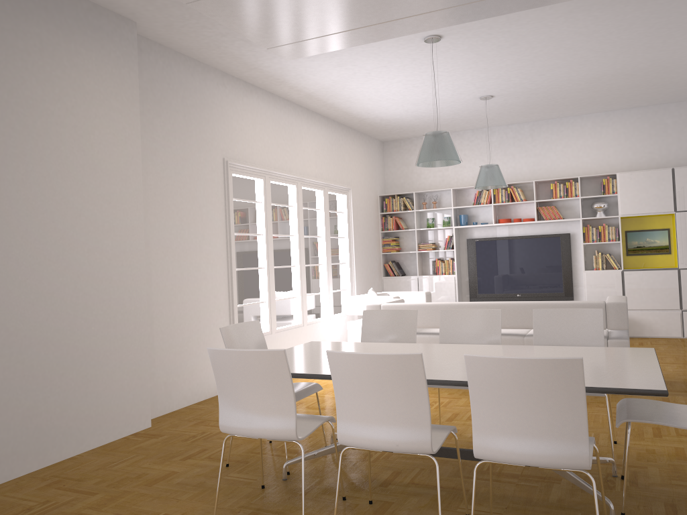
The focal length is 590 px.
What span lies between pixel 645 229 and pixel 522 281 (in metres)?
2.00

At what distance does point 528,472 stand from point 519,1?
348cm

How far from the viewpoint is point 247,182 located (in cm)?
700

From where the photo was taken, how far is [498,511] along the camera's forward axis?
3.11 m

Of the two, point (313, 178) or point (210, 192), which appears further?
point (313, 178)

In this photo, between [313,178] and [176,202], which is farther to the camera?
[313,178]

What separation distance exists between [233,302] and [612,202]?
6199mm

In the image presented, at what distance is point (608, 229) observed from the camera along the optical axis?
9.07 m

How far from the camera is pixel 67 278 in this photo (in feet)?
14.4

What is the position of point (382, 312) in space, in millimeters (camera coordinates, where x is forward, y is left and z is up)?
(4911, -324, -560)

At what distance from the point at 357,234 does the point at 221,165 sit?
3.64 meters

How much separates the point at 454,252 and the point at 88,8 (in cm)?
689

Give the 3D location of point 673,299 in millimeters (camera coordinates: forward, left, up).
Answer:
(8643, -4791, -790)

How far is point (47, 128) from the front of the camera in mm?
4312

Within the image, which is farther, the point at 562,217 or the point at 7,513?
the point at 562,217

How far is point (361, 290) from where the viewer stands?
32.0 feet

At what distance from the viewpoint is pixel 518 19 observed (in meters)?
5.49

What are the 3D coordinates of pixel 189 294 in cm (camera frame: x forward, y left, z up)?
(590, 153, -49)

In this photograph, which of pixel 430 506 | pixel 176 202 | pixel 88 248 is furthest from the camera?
pixel 176 202

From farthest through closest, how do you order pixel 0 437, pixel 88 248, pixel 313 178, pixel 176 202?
1. pixel 313 178
2. pixel 176 202
3. pixel 88 248
4. pixel 0 437

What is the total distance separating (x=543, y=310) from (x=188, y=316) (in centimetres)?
336

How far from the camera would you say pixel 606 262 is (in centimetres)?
929

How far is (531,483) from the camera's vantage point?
136 inches
